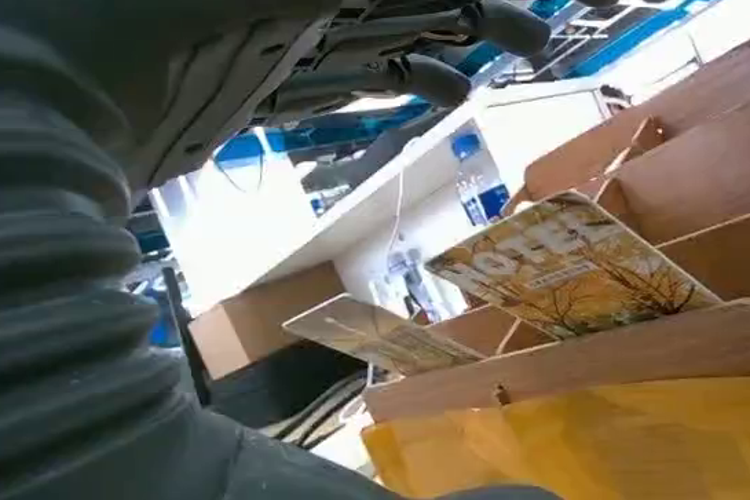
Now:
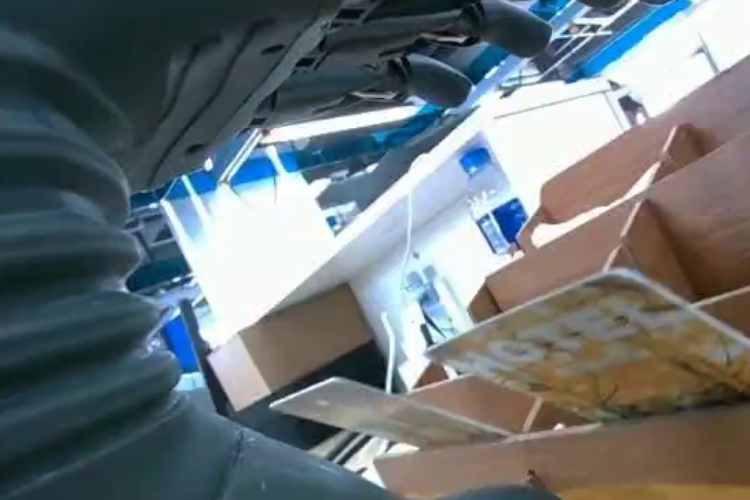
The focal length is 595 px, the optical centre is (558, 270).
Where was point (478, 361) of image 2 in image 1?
[464, 272]
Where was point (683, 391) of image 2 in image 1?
[621, 306]
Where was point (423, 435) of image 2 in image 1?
[412, 360]
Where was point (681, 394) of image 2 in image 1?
[620, 309]
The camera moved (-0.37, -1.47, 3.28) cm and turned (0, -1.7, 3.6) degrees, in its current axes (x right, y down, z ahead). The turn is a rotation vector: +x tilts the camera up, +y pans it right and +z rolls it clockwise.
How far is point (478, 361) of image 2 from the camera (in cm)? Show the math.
In image 1: (464, 272)
Lens distortion: small
With the camera's turn undone = (464, 272) rotated by (0, 1.7, -3.6) degrees = (482, 277)
Disparity in y = 277 - 361 = -84 px
Pixels from centre = 277 - 270 = 7 px
Depth = (focal length * move down - pixels from centre * move ahead) / disparity = (595 * (-1.47) - 7 * 3.28) / (-84) = (-874.65 - 22.96) / (-84) = -897.61 / (-84) = 10.7 cm
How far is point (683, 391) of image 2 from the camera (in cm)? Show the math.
In image 1: (621, 306)
Lens distortion: small
With the camera's turn undone = (621, 306) rotated by (0, 1.7, -3.6) degrees = (641, 302)
Disparity in y = 302 - 391 = -89 px
Pixels from centre = 302 - 270 = 32 px
Depth = (focal length * move down - pixels from centre * move ahead) / disparity = (595 * (-1.47) - 32 * 3.28) / (-89) = (-874.65 - 104.96) / (-89) = -979.61 / (-89) = 11.0 cm
